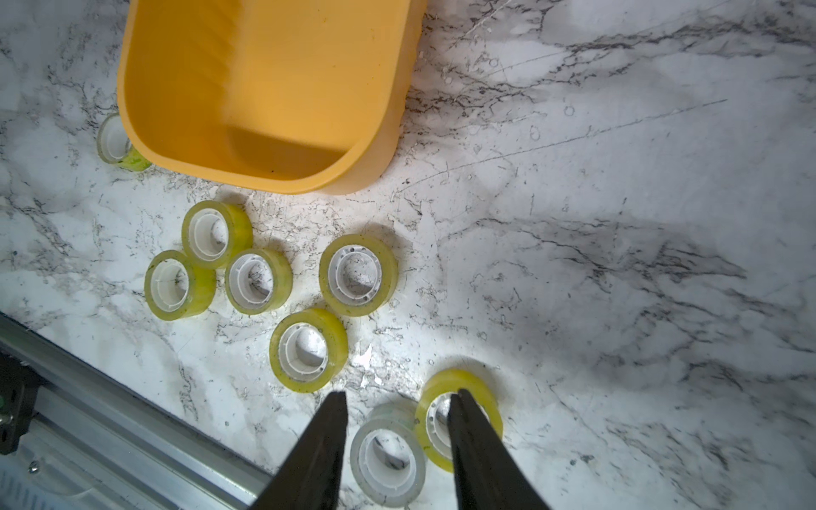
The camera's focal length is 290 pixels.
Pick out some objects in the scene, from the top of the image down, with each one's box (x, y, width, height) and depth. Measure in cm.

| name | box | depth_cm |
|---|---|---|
| yellow plastic bin | [118, 0, 308, 194] | 21.3 |
| yellow tape roll | [96, 113, 56, 58] | 23.7 |
| yellow tape roll | [181, 200, 72, 69] | 22.5 |
| yellow tape roll | [319, 234, 79, 83] | 19.7 |
| yellow tape roll | [225, 248, 67, 67] | 21.5 |
| yellow tape roll | [144, 250, 72, 71] | 22.7 |
| yellow tape roll | [269, 309, 79, 84] | 20.4 |
| yellow tape roll | [414, 368, 89, 104] | 16.7 |
| white tape roll | [350, 404, 76, 103] | 18.8 |

